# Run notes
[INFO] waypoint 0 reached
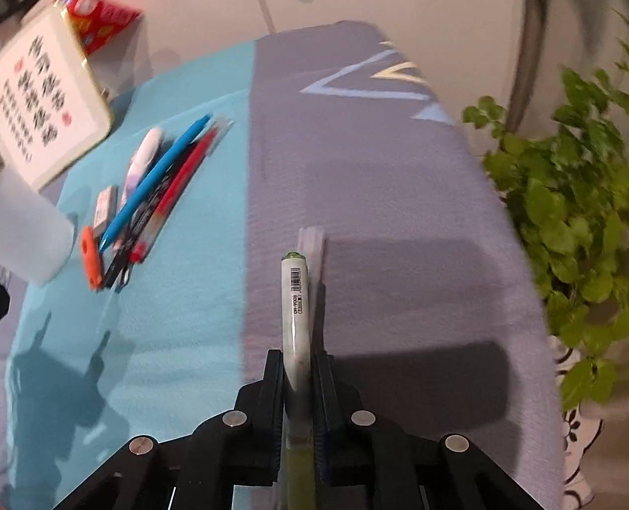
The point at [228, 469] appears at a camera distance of 2.4 inches.
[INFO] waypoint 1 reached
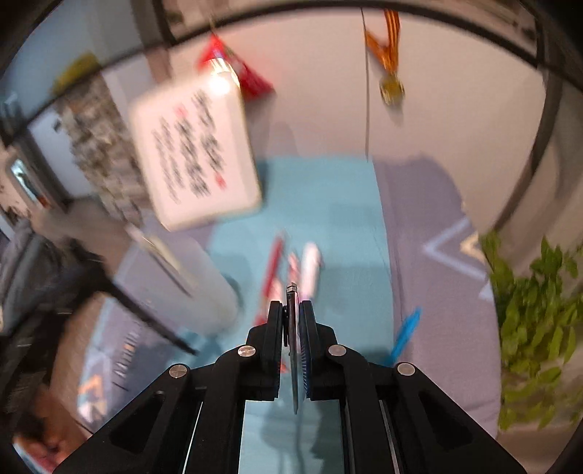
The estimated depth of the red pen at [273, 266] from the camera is 11.1 inches.
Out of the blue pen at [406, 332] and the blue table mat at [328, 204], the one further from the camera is the blue table mat.
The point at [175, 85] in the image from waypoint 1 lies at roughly 9.8 inches from the camera.
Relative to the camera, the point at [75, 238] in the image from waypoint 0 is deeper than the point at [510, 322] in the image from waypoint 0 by 3.9 inches.
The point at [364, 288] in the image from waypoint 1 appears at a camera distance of 9.8 inches.
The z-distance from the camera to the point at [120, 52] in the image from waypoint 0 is 18.0 inches.
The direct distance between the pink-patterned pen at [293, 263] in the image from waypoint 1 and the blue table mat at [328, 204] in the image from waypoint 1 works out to 4.5 inches.
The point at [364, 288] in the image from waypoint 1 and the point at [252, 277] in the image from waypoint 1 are 5.4 inches apart.
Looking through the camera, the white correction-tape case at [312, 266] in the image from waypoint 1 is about 9.9 inches away.
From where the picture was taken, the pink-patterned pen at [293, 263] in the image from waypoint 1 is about 11.0 inches away.
